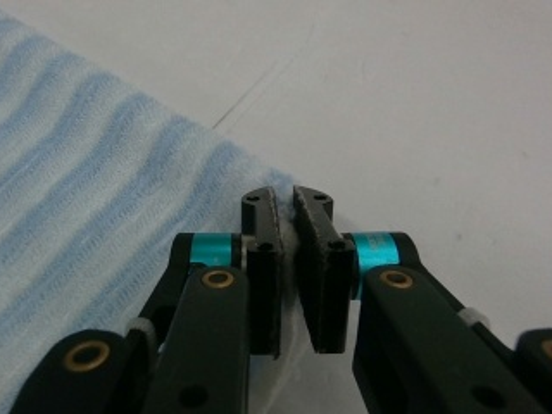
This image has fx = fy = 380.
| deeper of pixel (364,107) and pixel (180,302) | Pixel (364,107) |
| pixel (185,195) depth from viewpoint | 4 inches |
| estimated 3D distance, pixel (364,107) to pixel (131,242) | 3 inches |
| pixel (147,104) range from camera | 4 inches |
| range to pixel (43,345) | 3 inches |
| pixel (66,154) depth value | 4 inches |
